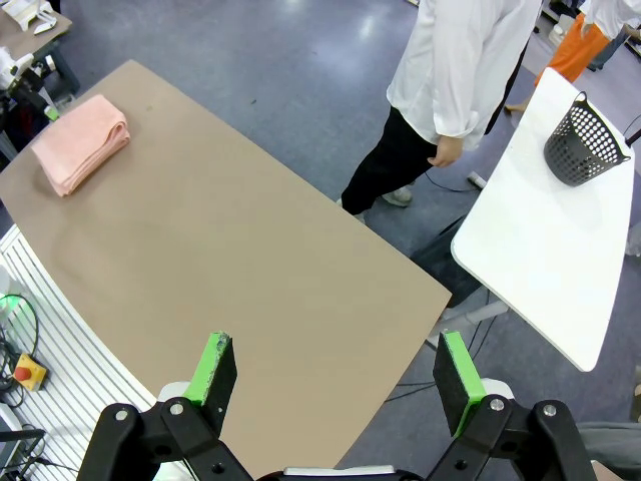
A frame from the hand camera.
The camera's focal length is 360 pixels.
The white side table at pixel (541, 229) is how far from the camera?
It's roughly 0.94 m from the lens.

Pixel (583, 420) is how far from the camera?
It's roughly 1.59 m from the lens.

Pixel (313, 103) is how far from the camera?
It's roughly 2.10 m from the lens.

Pixel (518, 75) is how far from the camera?
It's roughly 2.52 m from the lens.

Pixel (632, 249) is how far from the camera?
It's roughly 1.94 m from the lens.

